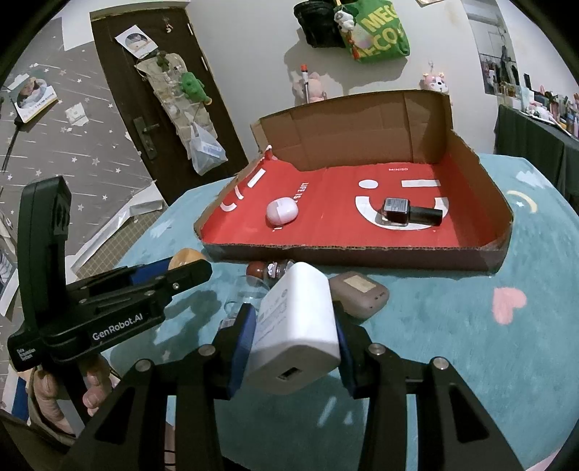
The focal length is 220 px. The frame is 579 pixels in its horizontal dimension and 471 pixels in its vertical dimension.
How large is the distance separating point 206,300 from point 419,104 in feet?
1.435

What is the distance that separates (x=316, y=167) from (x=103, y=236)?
0.927m

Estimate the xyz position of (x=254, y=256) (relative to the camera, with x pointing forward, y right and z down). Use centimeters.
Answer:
(26.3, -4.2, 0.6)

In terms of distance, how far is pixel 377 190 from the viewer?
1.027ft

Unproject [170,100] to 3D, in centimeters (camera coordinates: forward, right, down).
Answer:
(91.7, -68.3, -86.5)

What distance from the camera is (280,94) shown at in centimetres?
117.9

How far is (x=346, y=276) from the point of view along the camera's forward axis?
18.9cm

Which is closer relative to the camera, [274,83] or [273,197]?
[273,197]

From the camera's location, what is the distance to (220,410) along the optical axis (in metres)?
0.150

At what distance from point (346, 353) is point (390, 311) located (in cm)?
11.8

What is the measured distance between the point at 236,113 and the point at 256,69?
0.390 metres

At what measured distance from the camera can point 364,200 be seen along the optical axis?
300 millimetres

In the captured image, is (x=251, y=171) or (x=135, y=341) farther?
(x=251, y=171)

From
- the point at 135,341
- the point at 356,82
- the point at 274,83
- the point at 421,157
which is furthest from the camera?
the point at 274,83

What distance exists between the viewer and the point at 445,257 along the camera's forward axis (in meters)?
0.159

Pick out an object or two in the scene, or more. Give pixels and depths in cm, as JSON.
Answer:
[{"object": "white charger", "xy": [295, 332], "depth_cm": 8.1}]

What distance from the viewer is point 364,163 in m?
0.383

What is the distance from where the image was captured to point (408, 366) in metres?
0.068
